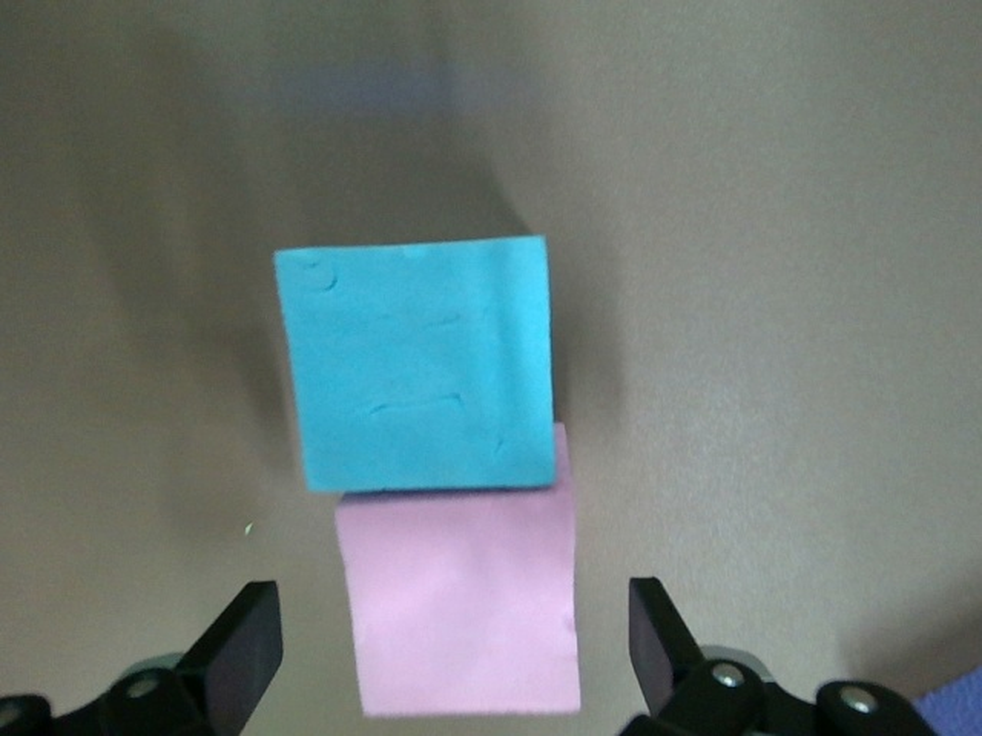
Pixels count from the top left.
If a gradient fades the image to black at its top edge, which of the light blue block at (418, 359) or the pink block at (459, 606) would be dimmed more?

the light blue block

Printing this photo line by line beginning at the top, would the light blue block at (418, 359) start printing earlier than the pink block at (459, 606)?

yes

